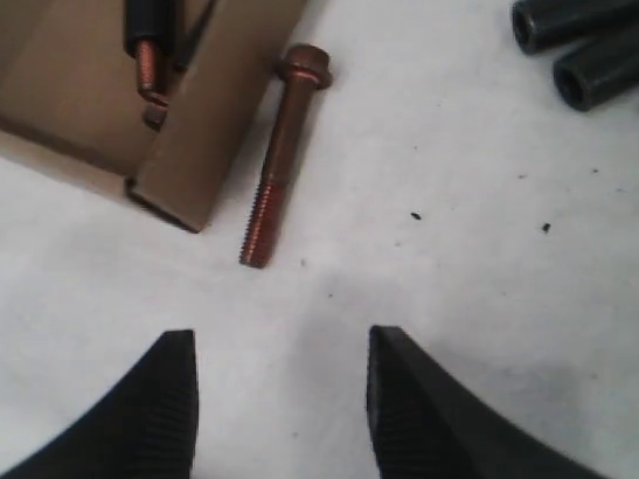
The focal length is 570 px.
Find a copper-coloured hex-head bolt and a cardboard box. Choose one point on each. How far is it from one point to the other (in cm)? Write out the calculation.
Copper-coloured hex-head bolt: pixel (304, 74), depth ≈ 18.3 cm
Cardboard box: pixel (13, 44), depth ≈ 22.8 cm
Offset across the image ≈ 11.4 cm
Depth offset = 22.8 - 18.3 = 4.5 cm
Distance = √(offset across the image² + depth offset²) = √(11.4² + 4.5²) = 12.3 cm
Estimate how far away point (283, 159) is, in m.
0.179
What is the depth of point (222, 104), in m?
0.168
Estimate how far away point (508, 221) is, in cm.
16.4
